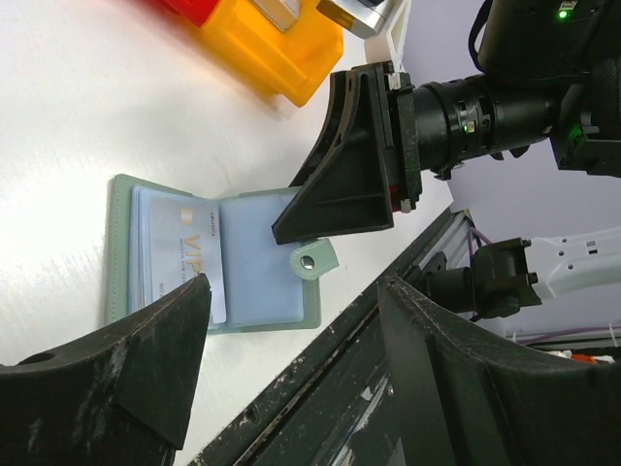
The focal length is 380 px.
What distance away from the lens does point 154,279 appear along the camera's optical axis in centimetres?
23.9

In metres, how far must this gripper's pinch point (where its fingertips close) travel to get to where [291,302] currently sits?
0.116

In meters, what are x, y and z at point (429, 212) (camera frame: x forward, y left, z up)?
(0.653, -0.200, 0.044)

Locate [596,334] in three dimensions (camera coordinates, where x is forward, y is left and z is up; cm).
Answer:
(70.4, -53.1, -18.1)

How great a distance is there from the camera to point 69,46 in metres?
0.244

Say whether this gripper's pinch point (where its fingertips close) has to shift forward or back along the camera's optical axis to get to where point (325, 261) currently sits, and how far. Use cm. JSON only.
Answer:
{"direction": "forward", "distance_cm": 10.9}

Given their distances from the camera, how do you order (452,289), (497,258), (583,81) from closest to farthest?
(583,81), (497,258), (452,289)

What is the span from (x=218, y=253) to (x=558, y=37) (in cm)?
24.3

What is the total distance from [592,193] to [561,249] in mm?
320

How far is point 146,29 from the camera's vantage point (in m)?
0.293

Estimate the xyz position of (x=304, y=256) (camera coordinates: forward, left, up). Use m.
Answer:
(0.257, 0.006, -0.013)

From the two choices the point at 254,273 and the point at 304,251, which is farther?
the point at 254,273

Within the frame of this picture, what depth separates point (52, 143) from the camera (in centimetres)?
22.3

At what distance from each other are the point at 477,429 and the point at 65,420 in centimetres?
6.9

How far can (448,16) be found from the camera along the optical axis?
68.6cm

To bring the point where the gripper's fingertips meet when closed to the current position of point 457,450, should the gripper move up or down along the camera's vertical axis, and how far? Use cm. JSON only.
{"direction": "down", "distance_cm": 2.3}

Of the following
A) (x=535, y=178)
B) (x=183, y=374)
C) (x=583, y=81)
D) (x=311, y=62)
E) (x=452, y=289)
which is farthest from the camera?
(x=535, y=178)

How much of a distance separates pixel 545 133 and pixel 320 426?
0.961ft

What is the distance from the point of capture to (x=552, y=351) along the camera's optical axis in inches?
29.75

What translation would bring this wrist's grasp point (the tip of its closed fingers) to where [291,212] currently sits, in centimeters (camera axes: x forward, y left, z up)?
(10.1, 0.8, 3.6)

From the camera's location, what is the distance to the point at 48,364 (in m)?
0.066

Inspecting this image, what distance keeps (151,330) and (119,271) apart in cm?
16.0

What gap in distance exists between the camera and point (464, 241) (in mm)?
746

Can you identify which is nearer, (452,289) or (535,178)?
(452,289)

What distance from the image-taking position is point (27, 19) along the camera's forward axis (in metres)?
0.229

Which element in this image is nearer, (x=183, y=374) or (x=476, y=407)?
(x=476, y=407)

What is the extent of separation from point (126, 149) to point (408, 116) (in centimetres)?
18.7
